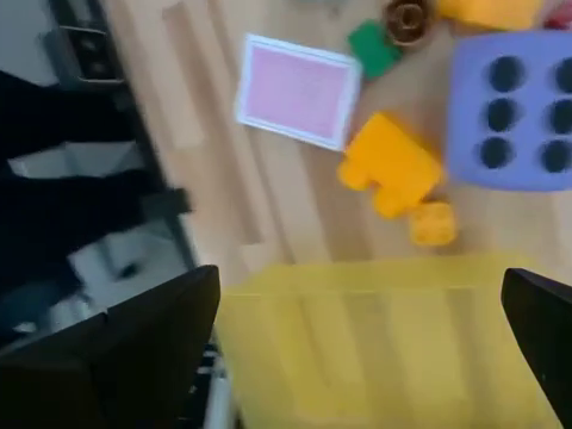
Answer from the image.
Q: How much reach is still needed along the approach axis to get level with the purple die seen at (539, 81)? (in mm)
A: Approx. 100 millimeters.
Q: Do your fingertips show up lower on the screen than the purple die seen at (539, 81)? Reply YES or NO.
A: YES.
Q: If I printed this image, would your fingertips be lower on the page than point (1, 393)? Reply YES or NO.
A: NO.
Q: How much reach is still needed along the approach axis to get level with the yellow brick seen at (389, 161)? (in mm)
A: Approx. 168 millimeters.
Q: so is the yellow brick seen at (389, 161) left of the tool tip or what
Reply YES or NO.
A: NO
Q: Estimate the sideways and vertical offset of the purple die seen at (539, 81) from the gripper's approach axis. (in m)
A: 0.090 meters right, 0.051 meters up.
